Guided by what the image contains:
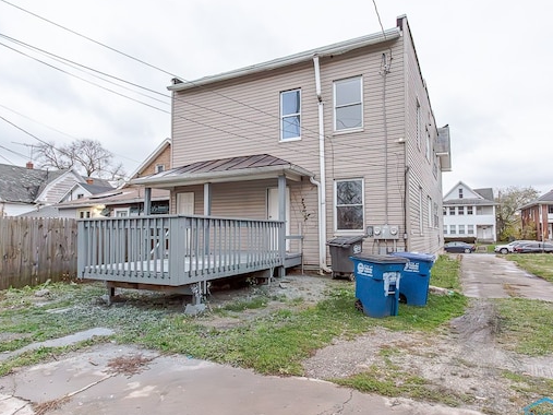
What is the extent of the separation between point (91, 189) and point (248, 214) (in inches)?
971

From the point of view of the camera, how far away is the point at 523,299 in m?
6.60

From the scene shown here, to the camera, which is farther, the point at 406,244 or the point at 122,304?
the point at 406,244

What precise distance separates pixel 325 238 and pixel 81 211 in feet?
59.5

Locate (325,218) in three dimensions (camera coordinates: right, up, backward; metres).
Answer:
(1.42, -0.33, -9.58)

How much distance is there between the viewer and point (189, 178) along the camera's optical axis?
9925 mm

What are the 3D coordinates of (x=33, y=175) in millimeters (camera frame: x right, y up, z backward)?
(-22913, 3020, -32856)

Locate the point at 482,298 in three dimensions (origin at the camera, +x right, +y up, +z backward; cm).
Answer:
(436, -192, -684)

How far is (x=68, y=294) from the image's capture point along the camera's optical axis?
7.43 meters

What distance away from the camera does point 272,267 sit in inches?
312

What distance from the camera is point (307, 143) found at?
33.5 feet

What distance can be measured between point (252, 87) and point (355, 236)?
6.00 meters

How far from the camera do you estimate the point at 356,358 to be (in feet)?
11.6

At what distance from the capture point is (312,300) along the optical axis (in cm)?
637

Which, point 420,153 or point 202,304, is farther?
point 420,153

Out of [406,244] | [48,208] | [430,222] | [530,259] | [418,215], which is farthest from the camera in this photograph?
[48,208]

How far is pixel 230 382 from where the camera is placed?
9.99 feet

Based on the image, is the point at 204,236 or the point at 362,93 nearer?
the point at 204,236

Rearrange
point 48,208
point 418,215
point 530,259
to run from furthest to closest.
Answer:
1. point 48,208
2. point 530,259
3. point 418,215

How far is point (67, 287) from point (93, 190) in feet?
81.4

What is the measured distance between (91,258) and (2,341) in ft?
7.20

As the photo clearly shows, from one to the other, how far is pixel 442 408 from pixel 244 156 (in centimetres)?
950

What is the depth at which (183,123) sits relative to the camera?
12.6 m
